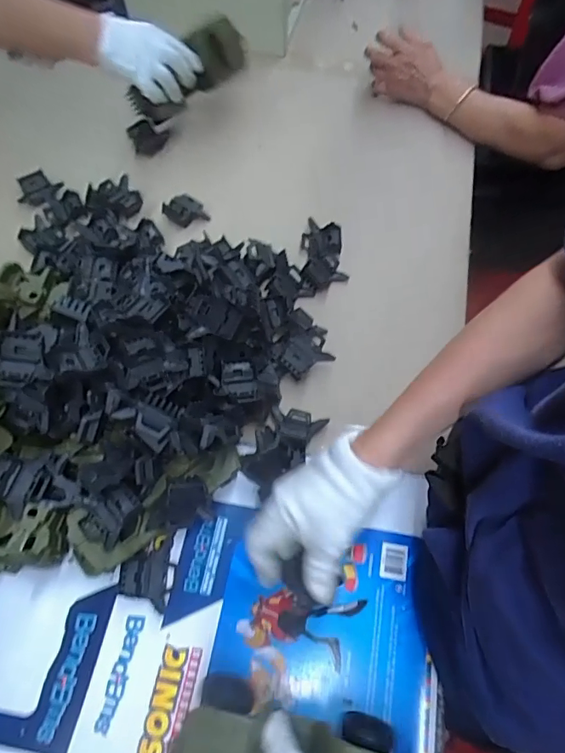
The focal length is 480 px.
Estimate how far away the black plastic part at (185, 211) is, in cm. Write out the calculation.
Edge pixels: (162, 213), (208, 213)
True span ≈ 6.7 cm
Span in pixels = 208 - 162 = 46 px
Depth = focal length · true span / span in pixels = 480 · 6.7 / 46 = 69.9 cm
